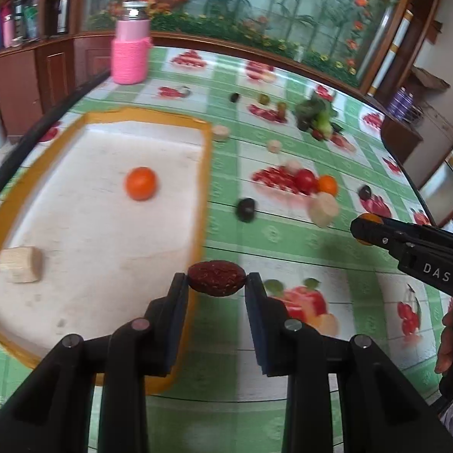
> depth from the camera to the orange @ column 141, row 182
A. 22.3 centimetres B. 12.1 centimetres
A. 22.3 centimetres
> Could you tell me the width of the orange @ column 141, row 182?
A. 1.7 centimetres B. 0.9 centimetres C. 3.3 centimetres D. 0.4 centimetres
C. 3.3 centimetres
